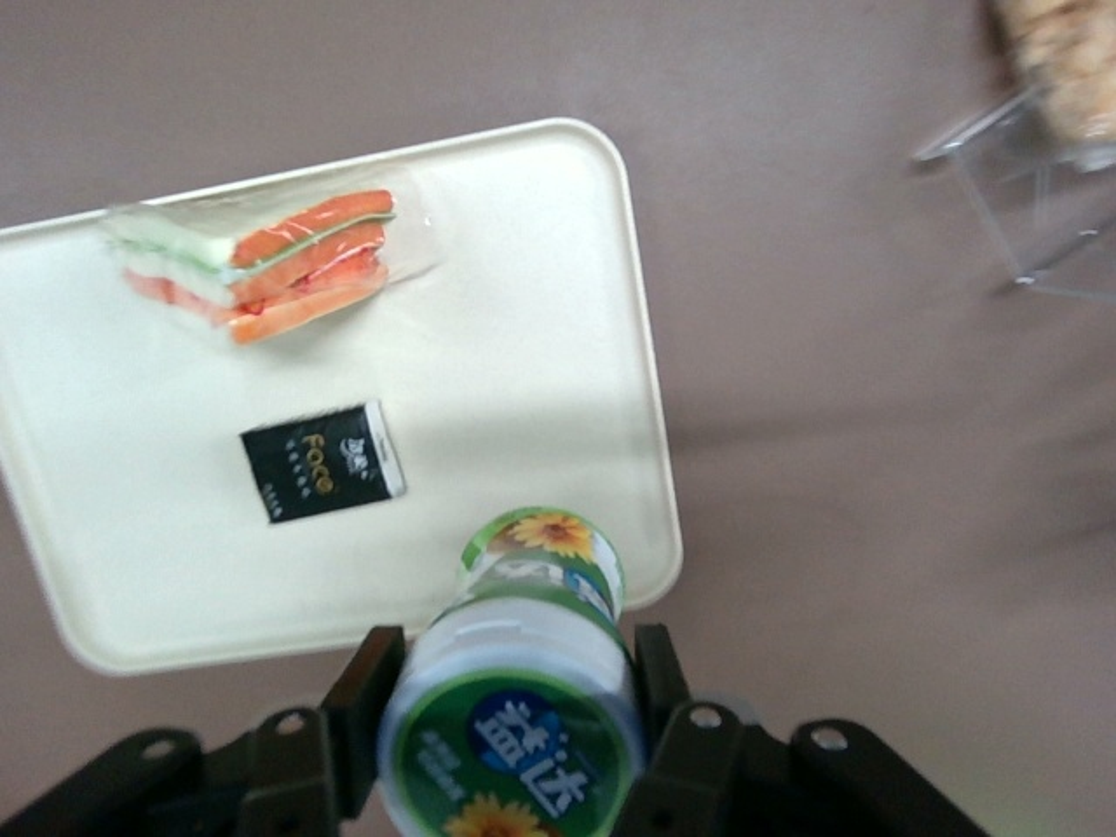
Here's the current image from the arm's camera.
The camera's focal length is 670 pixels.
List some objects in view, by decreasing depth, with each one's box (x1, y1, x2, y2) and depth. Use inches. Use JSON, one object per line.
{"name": "white tray", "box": [0, 120, 682, 673], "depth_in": 14.6}
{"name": "clear plastic stand", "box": [915, 92, 1116, 302], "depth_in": 13.3}
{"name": "wrapped sandwich", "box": [103, 169, 399, 344], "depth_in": 10.8}

